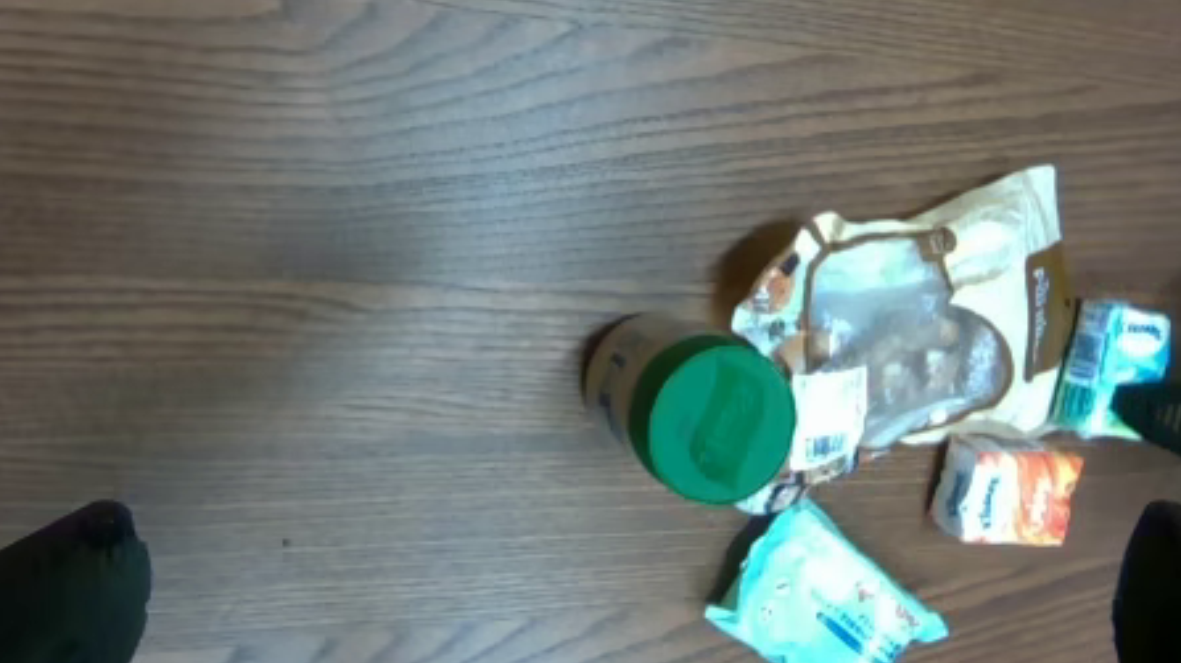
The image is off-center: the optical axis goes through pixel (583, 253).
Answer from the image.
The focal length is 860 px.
Query: Measured from the camera, what are the coordinates of the packet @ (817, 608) along x right, y down, z forward? Please use centimetres.
Result: (11.9, 18.2, 43.7)
Query: Determine the vector, in centimetres, from the camera's origin to the dark green lid, with components along x right, y down, z forward.
Result: (5.0, 5.8, 33.9)
